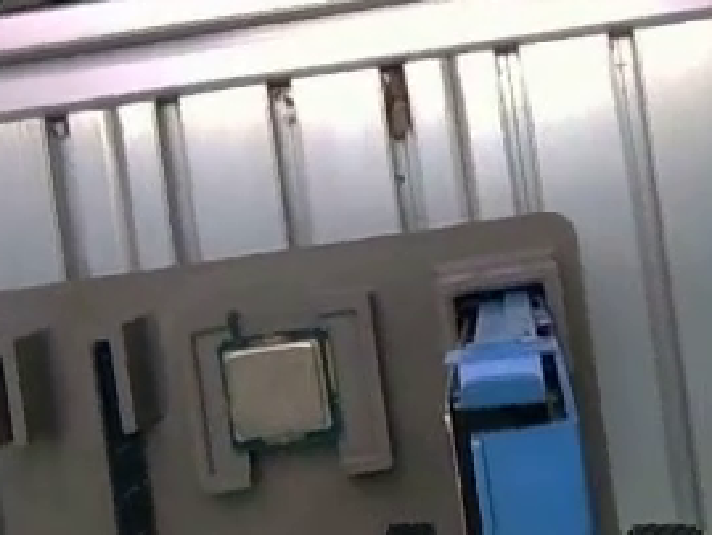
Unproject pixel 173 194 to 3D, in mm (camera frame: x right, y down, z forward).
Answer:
(-63, -26, 376)

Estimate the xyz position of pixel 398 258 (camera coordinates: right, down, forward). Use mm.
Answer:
(15, -4, 358)

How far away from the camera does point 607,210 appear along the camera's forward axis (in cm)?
35.4

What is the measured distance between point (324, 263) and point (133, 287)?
66 mm

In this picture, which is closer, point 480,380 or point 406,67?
point 480,380

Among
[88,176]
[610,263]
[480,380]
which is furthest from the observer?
[88,176]

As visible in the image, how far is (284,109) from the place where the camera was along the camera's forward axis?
374 millimetres

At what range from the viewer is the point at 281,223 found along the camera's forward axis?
0.369 m

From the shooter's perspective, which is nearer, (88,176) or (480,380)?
(480,380)

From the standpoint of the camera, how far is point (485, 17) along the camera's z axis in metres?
0.355

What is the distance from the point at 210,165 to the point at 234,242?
0.092 ft

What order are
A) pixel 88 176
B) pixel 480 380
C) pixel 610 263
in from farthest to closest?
pixel 88 176, pixel 610 263, pixel 480 380

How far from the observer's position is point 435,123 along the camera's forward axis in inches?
14.18

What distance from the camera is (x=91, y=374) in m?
0.351

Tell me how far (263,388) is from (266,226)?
56 mm

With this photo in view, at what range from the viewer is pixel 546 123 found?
1.164 feet

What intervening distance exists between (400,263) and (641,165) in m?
0.090

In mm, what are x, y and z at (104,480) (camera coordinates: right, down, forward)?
(-85, 72, 378)

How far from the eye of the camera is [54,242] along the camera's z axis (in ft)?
1.249

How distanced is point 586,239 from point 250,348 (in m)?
0.119

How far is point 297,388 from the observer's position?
0.353 m

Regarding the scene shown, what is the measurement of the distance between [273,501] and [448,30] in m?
0.172
